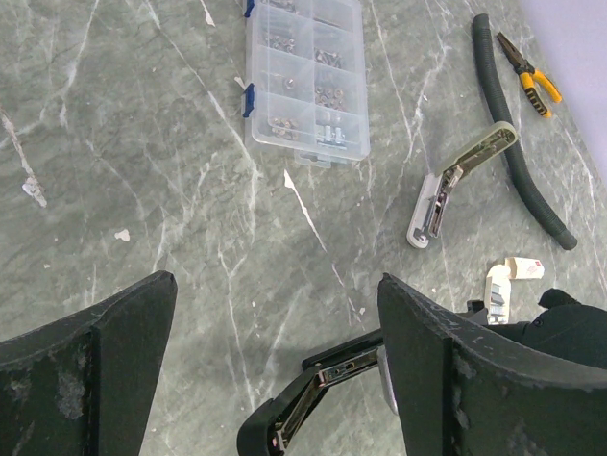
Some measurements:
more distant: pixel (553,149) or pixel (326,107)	pixel (553,149)
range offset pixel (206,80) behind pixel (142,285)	12.1in
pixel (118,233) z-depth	14.2in
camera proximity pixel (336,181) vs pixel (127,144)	pixel (127,144)
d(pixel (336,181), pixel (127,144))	9.0in
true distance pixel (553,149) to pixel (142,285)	30.2in
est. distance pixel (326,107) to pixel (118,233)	9.7in
